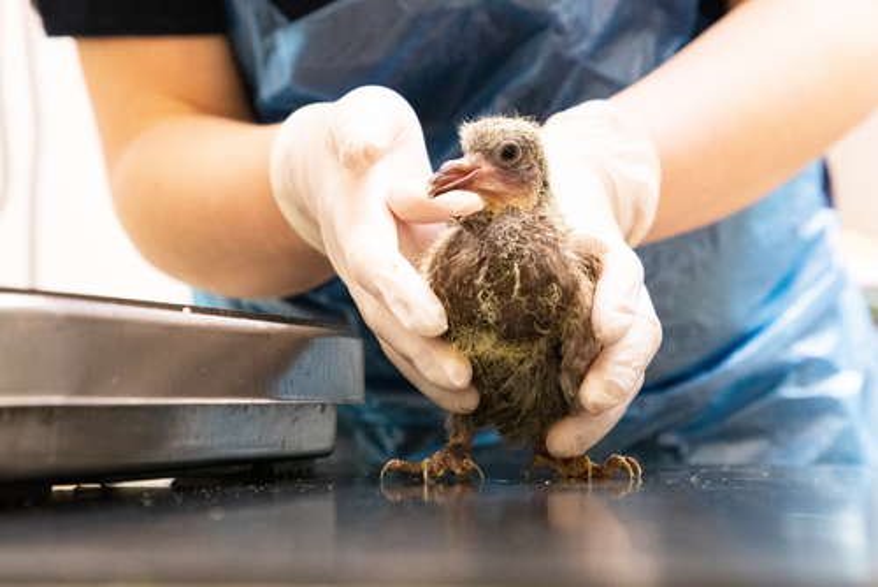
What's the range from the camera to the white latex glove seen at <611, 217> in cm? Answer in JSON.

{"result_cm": 48.0}

